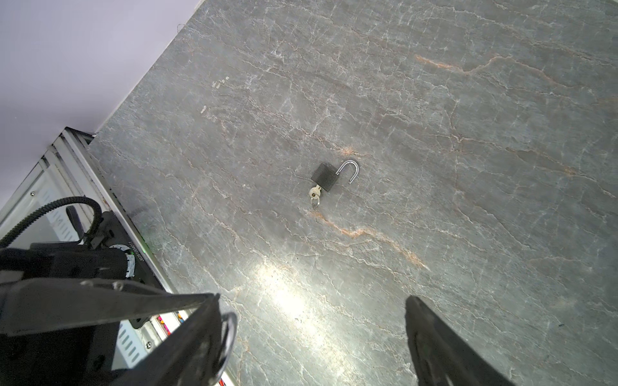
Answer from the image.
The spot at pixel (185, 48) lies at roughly 42.9 cm from the camera.
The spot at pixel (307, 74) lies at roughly 36.1 cm from the camera.
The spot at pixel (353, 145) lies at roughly 32.7 cm from the camera.
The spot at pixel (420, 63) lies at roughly 32.3 cm from the camera.
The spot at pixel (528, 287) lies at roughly 25.7 cm from the camera.
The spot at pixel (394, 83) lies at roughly 32.7 cm from the camera.
